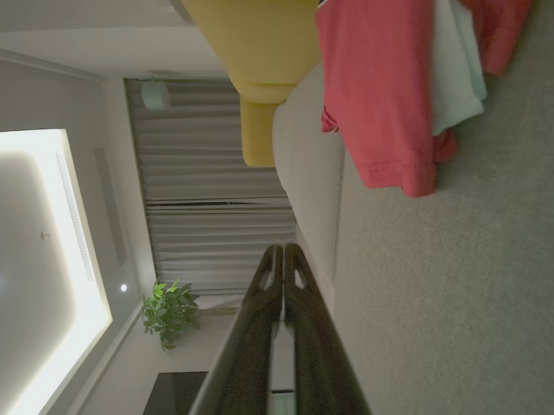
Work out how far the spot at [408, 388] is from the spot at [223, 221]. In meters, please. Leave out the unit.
3.81
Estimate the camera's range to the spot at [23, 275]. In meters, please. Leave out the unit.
2.28
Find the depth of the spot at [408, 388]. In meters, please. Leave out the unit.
0.20
